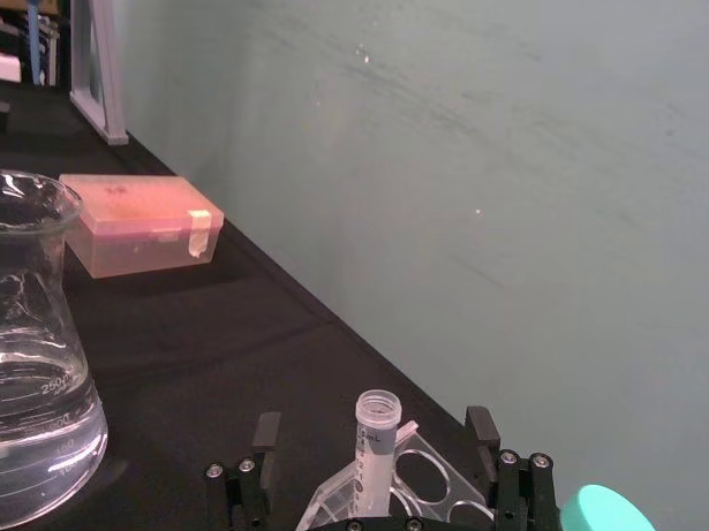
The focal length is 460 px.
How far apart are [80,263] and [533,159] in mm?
569

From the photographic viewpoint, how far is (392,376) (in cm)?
39.9

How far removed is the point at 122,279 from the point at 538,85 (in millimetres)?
570

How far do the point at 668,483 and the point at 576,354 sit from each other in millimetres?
197

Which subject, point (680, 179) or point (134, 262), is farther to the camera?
point (680, 179)

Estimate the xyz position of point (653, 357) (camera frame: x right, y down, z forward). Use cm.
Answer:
(38.7, 12.0, 58.3)

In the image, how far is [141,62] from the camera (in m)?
1.22

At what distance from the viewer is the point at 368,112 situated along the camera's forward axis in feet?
2.62

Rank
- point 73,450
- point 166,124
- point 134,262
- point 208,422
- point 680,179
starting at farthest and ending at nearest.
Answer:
1. point 166,124
2. point 680,179
3. point 134,262
4. point 208,422
5. point 73,450

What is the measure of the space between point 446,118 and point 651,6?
0.933 feet

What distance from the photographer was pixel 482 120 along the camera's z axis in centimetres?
67.7

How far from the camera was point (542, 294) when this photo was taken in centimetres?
66.3

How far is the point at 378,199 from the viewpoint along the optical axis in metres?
0.82

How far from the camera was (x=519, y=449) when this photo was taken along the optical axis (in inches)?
28.88

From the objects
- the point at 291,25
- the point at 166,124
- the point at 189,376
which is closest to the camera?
the point at 189,376

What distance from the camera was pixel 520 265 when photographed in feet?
2.22

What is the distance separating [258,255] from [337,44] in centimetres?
51.3

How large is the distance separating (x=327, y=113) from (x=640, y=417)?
2.300 feet

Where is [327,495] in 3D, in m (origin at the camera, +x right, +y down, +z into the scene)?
(-0.012, 0.101, 0.198)

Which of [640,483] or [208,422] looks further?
[640,483]

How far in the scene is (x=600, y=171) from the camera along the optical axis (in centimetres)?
58.8

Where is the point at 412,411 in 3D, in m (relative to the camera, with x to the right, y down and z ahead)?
(0.047, 0.119, 0.367)
